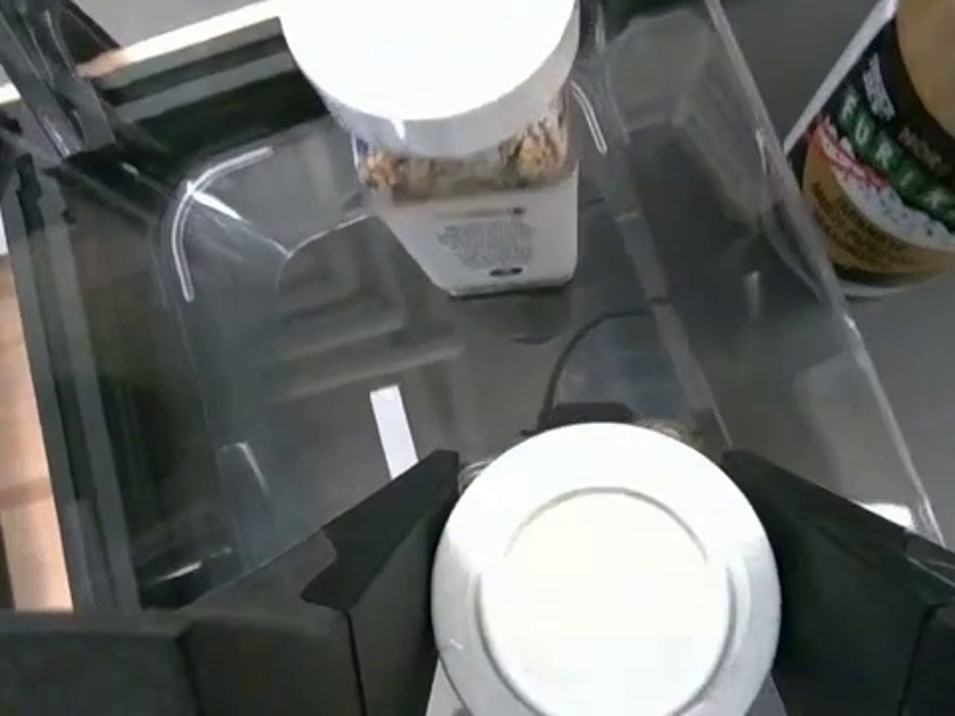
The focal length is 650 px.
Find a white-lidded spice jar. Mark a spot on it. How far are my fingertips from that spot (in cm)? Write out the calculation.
Where the fingertips would meet: at (594, 476), depth: about 11.0 cm
White-lidded spice jar: at (603, 569), depth: about 8.2 cm
Ahead = object depth - fingertip depth = 8.2 - 11.0 = -2.8 cm
Right of the fingertips: about -0.1 cm
Down from the fingertips: about 0.7 cm
Distance = sqrt(ahead^2 + right^2 + down^2) = sqrt((-2.8)^2 + (-0.1)^2 + 0.7^2) = 2.9 cm
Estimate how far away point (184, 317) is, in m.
0.204
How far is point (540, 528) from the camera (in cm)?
8.4
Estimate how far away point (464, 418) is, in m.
0.193
